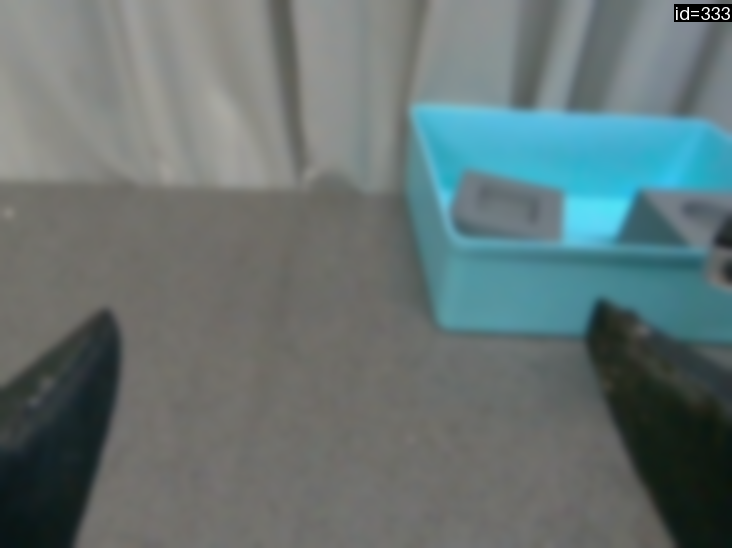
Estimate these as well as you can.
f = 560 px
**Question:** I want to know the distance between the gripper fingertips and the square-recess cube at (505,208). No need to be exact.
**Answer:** 43 centimeters, roughly.

